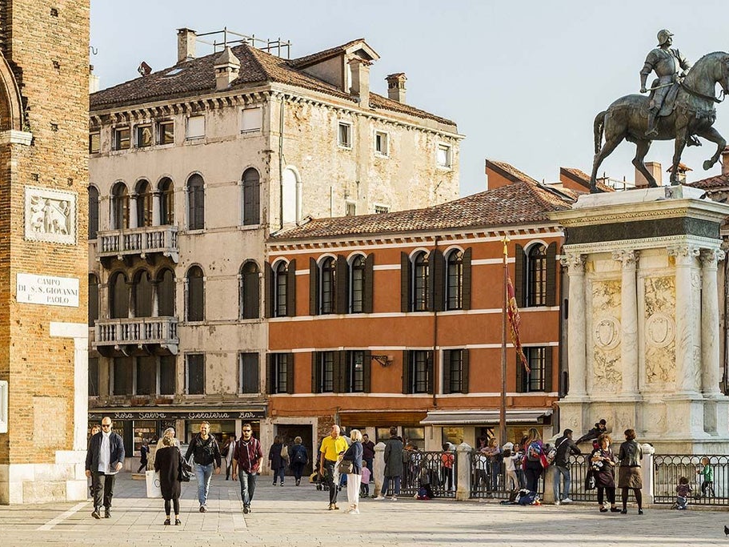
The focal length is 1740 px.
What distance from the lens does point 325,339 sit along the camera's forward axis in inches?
2093

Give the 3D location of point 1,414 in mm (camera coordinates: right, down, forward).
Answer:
(-5972, 2315, 28647)

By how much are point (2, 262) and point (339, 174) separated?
1121 inches

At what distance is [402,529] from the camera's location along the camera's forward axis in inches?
934

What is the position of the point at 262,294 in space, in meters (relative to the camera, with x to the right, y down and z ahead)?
(-3.17, 0.65, 54.24)

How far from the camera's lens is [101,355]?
5721 centimetres

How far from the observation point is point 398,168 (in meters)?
59.5

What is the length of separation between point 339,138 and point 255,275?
565 centimetres

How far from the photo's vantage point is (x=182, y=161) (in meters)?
55.8

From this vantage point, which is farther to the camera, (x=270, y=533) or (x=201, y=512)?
(x=201, y=512)

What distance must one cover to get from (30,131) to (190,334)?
26313 mm

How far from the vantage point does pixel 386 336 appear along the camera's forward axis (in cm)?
5200

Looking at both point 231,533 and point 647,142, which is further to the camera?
point 647,142

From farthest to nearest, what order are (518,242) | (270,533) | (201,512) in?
(518,242) → (201,512) → (270,533)

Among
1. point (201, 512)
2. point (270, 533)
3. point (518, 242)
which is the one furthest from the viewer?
point (518, 242)

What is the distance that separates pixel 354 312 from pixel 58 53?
23.6m

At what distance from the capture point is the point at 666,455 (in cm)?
2902

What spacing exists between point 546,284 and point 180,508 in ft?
72.1

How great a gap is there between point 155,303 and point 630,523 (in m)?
32.7

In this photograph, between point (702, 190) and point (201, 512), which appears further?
point (702, 190)

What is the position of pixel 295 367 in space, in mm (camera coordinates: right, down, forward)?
(-2122, 2887, 53670)

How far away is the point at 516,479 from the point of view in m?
31.3

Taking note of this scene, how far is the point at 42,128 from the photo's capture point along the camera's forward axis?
29.8 m
